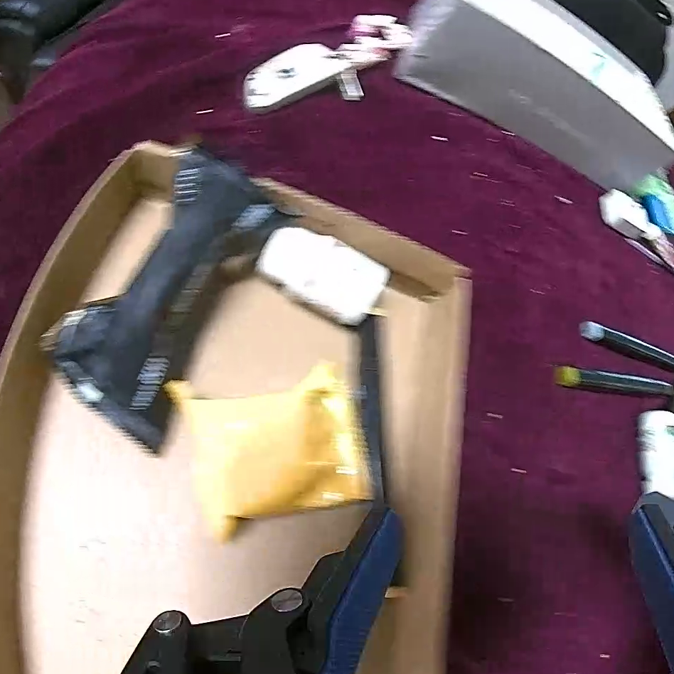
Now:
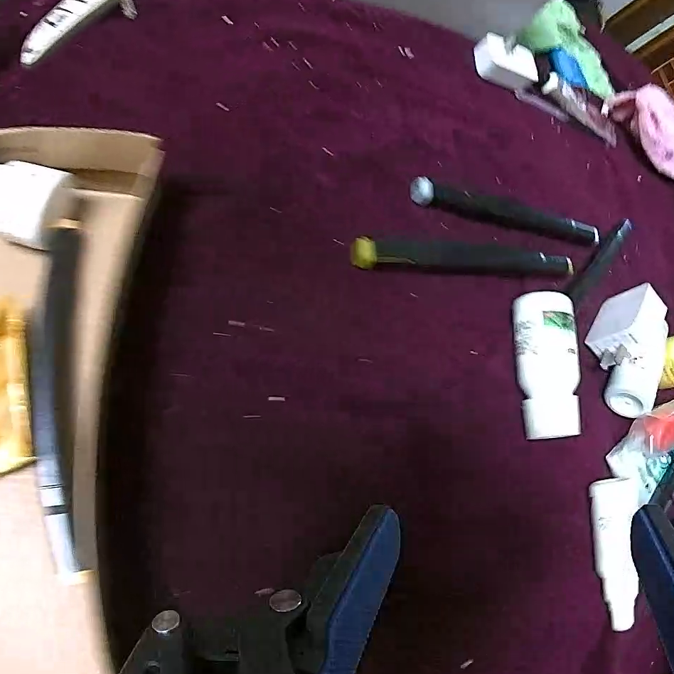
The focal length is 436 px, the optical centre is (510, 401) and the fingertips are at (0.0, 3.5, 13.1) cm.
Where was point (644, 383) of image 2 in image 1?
out of view
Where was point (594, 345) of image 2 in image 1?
out of view
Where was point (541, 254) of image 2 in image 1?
[657, 381]
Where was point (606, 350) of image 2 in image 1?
out of view
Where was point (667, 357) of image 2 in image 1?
out of view
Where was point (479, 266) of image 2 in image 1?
[625, 389]
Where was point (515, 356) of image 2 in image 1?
[638, 451]
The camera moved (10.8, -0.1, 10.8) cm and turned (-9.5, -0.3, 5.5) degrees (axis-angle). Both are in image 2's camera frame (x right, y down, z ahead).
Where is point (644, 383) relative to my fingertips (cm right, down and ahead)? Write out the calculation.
Same point in image 1: out of view, so can't triangulate
Estimated depth ≈ 27.4 cm
Right of the camera ≈ 8.7 cm
Down from the camera ≈ -1.1 cm
From the fingertips = (right, down, depth) - fingertips = (8.7, -1.1, 27.4) - (0.0, 3.5, 13.1) = (8.7, -4.6, 14.3) cm
Would the fingertips close on that exact spot? no
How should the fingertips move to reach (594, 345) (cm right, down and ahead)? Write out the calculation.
Same point in image 1: out of view, so can't triangulate
Estimated depth ≈ 28.5 cm
Right of the camera = (x - centre x) · depth / focal length = (594 - 510) · 28.5 / 436 = 5.5 cm
Down from the camera = (y - centre y) · depth / focal length = (345 - 401) · 28.5 / 436 = -3.7 cm
From the fingertips = (right, down, depth) - fingertips = (5.5, -3.7, 28.5) - (0.0, 3.5, 13.1) = (5.5, -7.2, 15.4) cm
Would the fingertips close on that exact spot? no
